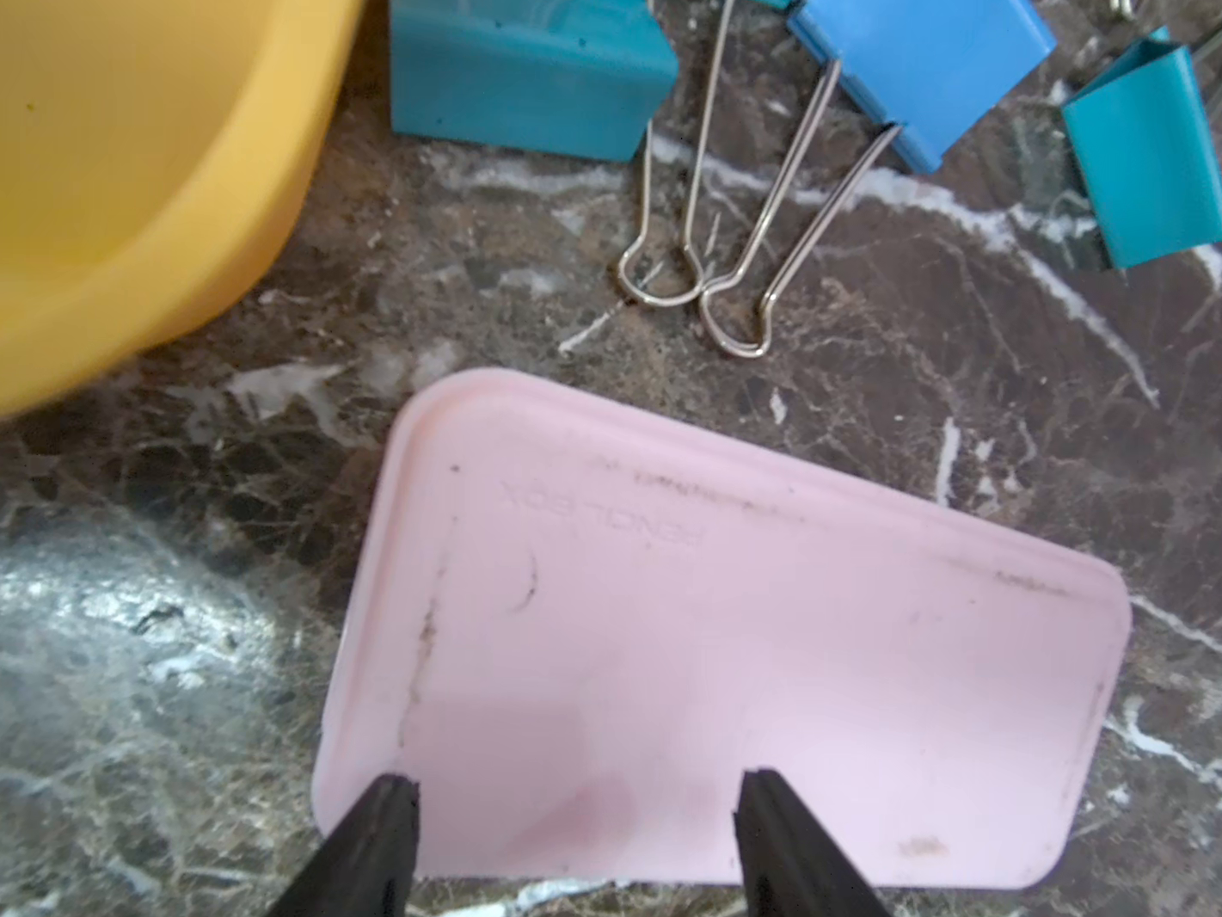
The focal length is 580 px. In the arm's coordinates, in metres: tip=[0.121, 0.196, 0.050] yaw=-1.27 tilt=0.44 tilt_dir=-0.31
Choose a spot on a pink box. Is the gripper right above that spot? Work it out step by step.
Pink box: pixel (733, 660)
Where the gripper would land: (552, 756)
Offset right in the picture: about 0.039 m
Offset up in the picture: about 0.013 m
Picture right, in the arm's axes = (cos(yaw), sin(yaw)) = (cos(-1.27), sin(-1.27)) = (0.296, -0.955)
Picture up, in the arm's axes = (-sin(yaw), cos(yaw)) = (0.955, 0.296)
Move = offset right * picture right + offset up * picture up = 0.039 * (0.296, -0.955) + 0.013 * (0.955, 0.296) = (0.024, -0.033) m
Goal = tip + move = (0.121, 0.196) + (0.024, -0.033) = (0.145, 0.163) m
Distance to move = sqrt(0.024^2 + (-0.033)^2) = 0.041 m
Lined up (within 0.02 m)? 0.041 >= 0.02, so no
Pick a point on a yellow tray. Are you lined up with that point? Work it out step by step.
Yellow tray: pixel (19, 380)
Where the gripper would land: (552, 756)
Offset right in the picture: about -0.057 m
Offset up in the picture: about 0.063 m
Picture right, in the arm's axes = (cos(yaw), sin(yaw)) = (cos(-1.27), sin(-1.27)) = (0.296, -0.955)
Picture up, in the arm's axes = (-sin(yaw), cos(yaw)) = (0.955, 0.296)
Move = offset right * picture right + offset up * picture up = -0.057 * (0.296, -0.955) + 0.063 * (0.955, 0.296) = (0.043, 0.073) m
Goal = tip + move = (0.121, 0.196) + (0.043, 0.073) = (0.164, 0.269) m
Distance to move = sqrt(0.043^2 + 0.073^2) = 0.085 m
Lined up (within 0.02 m)? 0.085 >= 0.02, so no
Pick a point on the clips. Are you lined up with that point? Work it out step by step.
Clips: pixel (526, 88)
Where the gripper would land: (552, 756)
Offset right in the picture: about -0.003 m
Offset up in the picture: about 0.115 m
Picture right, in the arm's axes = (cos(yaw), sin(yaw)) = (cos(-1.27), sin(-1.27)) = (0.296, -0.955)
Picture up, in the arm's axes = (-sin(yaw), cos(yaw)) = (0.955, 0.296)
Move = offset right * picture right + offset up * picture up = -0.003 * (0.296, -0.955) + 0.115 * (0.955, 0.296) = (0.109, 0.037) m
Goal = tip + move = (0.121, 0.196) + (0.109, 0.037) = (0.230, 0.233) m
Distance to move = sqrt(0.109^2 + 0.037^2) = 0.115 m
Lined up (within 0.02 m)? 0.115 >= 0.02, so no
